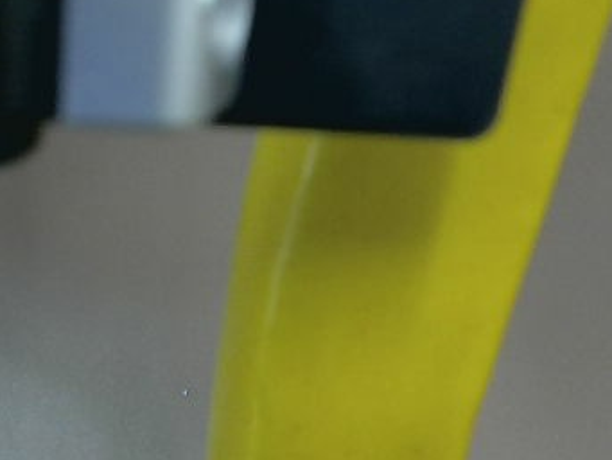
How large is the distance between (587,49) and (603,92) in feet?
0.79

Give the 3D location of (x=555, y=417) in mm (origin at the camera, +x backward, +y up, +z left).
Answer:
(-349, -76, -100)

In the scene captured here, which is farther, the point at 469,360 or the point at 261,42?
the point at 469,360

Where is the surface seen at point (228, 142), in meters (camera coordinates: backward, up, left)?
(-0.402, 0.043, 0.038)

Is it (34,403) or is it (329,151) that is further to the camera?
(34,403)

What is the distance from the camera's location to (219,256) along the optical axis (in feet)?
1.35

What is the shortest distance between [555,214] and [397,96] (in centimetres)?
27.9

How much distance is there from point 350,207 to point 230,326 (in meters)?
0.02

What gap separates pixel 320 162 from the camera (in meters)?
0.10

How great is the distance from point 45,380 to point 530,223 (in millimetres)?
418

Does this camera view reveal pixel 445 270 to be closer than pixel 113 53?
No

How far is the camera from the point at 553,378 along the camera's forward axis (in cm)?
34.7

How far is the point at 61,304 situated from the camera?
18.19 inches

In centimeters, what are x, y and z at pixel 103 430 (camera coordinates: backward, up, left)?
(-45.8, -11.2, 11.3)

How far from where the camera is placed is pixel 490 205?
0.10 m

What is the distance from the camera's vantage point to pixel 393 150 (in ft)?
0.32

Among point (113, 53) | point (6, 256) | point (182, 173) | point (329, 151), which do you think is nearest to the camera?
point (113, 53)

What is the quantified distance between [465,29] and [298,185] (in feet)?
0.10

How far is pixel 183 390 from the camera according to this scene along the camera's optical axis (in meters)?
0.43

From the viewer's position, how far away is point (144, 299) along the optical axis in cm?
43.5

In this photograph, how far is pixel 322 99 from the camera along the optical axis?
7.3 cm

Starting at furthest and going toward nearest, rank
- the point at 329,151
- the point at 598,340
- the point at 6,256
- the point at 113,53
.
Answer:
the point at 6,256 → the point at 598,340 → the point at 329,151 → the point at 113,53
